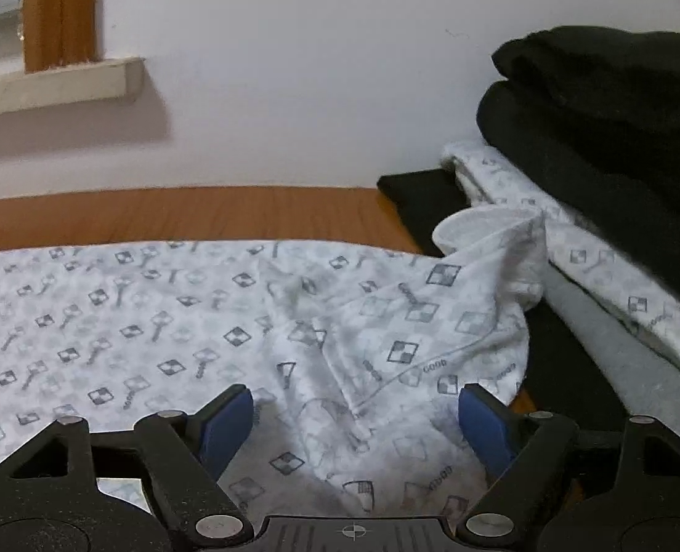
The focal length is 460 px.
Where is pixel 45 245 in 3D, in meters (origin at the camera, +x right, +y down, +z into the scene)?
(-0.207, -0.023, 0.274)

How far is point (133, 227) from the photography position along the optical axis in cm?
30.1

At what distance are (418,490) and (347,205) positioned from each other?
0.844 feet

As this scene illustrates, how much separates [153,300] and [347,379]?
11.6cm

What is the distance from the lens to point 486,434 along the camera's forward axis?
0.338 ft

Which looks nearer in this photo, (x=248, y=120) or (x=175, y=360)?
(x=175, y=360)

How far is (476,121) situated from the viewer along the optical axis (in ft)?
1.143

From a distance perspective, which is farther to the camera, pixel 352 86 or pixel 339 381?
pixel 352 86

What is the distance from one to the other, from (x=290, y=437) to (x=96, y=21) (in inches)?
12.97

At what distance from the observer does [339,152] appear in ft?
1.156

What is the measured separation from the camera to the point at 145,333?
7.51 inches

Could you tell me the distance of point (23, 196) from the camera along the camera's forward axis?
333 millimetres

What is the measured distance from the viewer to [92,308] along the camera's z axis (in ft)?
0.664

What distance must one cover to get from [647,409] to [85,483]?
0.188m

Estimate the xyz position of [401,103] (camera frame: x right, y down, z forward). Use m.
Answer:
(0.047, -0.135, 0.338)

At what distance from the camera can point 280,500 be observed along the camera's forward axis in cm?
11.8

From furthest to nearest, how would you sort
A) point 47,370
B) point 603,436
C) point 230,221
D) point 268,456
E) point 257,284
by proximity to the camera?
point 230,221, point 257,284, point 47,370, point 268,456, point 603,436

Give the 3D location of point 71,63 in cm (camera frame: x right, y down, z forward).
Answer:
(-20.7, -16.4, 28.1)

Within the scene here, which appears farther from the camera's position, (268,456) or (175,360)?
(175,360)

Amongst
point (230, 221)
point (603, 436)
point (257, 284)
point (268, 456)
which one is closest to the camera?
point (603, 436)

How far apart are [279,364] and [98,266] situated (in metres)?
0.144

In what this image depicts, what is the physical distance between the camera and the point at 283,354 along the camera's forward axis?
159 mm

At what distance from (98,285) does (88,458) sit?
0.173 m
